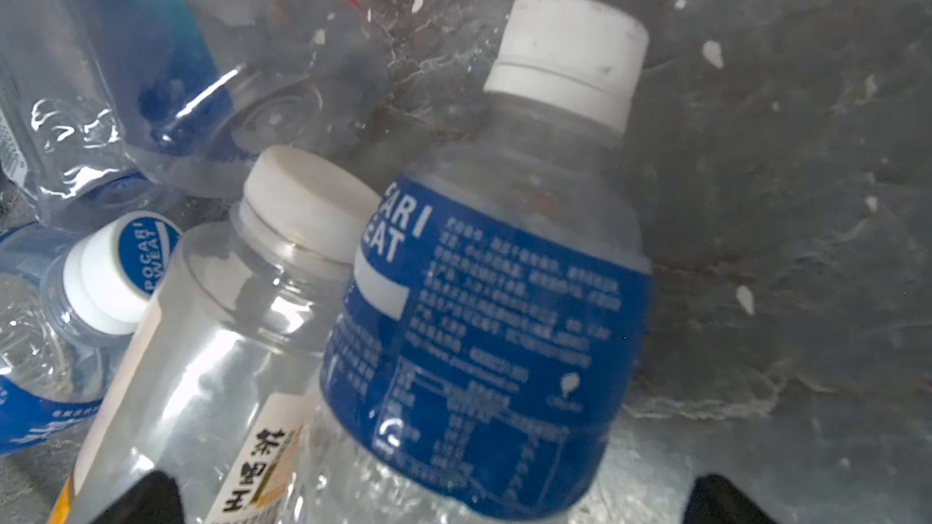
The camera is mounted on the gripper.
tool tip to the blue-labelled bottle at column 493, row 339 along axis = 1.1 centimetres
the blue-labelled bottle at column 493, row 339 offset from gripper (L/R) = right: 1.1 centimetres
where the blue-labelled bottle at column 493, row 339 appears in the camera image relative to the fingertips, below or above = above
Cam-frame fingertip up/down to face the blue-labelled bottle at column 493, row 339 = up
